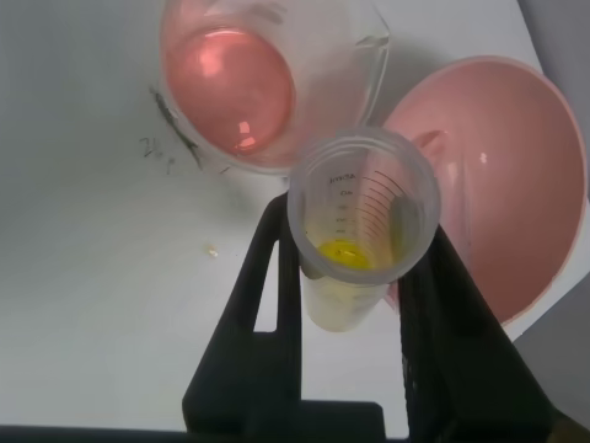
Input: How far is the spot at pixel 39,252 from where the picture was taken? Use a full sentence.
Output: The distance between the lens and the spot at pixel 39,252 is 0.219 m.
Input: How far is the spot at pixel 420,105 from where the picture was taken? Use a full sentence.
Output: The distance between the lens and the spot at pixel 420,105 is 0.226 m.
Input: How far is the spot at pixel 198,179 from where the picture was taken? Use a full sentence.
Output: The distance between the lens and the spot at pixel 198,179 is 0.236 m.
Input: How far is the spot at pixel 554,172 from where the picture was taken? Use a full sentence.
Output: The distance between the lens and the spot at pixel 554,172 is 0.239 m.
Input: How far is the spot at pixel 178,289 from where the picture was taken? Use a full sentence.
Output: The distance between the lens and the spot at pixel 178,289 is 0.243 m.
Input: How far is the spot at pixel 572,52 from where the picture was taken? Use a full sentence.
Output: The distance between the lens and the spot at pixel 572,52 is 0.269 m.
